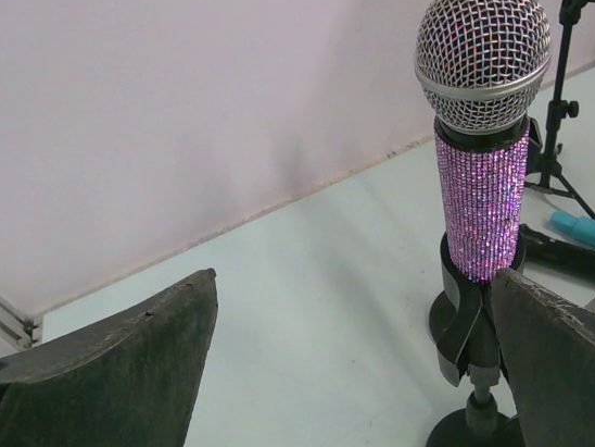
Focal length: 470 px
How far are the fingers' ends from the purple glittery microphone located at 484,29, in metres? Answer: 0.097 meters
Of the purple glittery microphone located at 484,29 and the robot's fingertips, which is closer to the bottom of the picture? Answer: the robot's fingertips
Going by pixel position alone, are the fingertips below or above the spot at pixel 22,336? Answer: above
